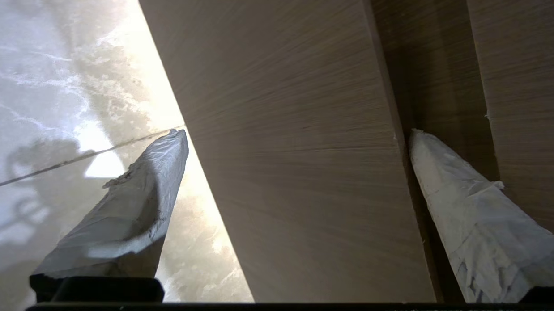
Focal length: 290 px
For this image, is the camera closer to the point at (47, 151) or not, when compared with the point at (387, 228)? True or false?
false
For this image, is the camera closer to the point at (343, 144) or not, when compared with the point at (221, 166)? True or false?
true
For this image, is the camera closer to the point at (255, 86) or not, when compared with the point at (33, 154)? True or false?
true
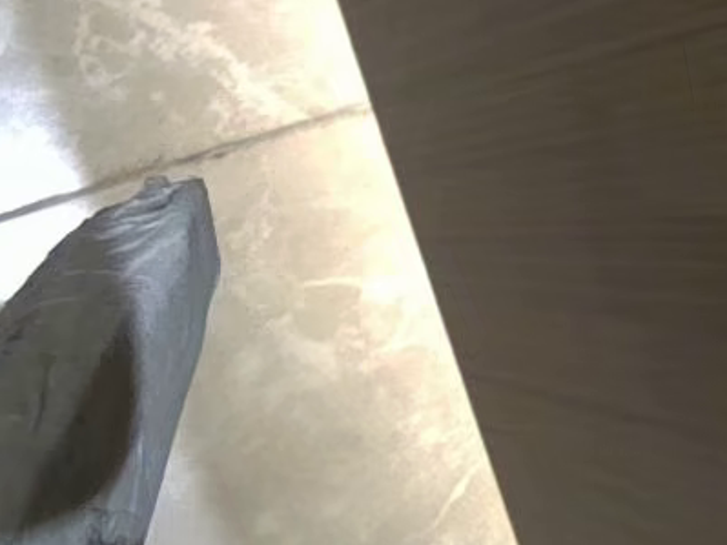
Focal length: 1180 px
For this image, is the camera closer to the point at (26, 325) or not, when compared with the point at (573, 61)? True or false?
true
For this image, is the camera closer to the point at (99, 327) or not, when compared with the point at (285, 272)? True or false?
true
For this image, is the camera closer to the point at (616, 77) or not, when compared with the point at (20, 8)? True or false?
true
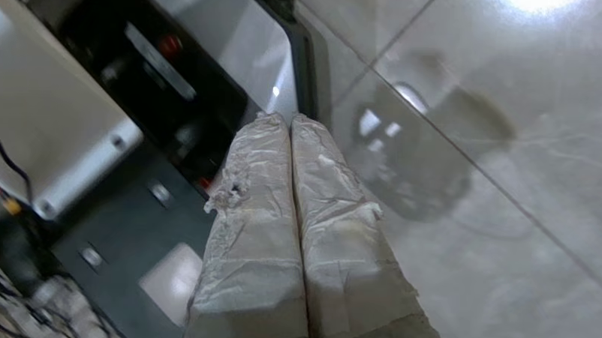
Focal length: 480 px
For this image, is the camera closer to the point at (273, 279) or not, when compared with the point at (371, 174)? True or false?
true
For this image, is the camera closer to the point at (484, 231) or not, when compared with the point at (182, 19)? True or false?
false
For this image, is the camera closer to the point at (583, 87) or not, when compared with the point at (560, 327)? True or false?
true
